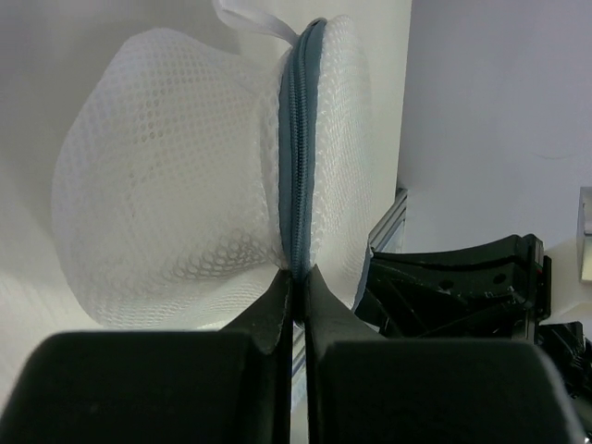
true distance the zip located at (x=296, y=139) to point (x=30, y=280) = 15.4 cm
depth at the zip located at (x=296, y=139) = 12.6 cm
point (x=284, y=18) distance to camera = 29.0 cm
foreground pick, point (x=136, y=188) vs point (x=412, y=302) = Point (x=136, y=188)
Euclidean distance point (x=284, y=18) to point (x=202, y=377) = 31.3 cm
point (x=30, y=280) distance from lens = 17.9 cm
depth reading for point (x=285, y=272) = 13.1 cm
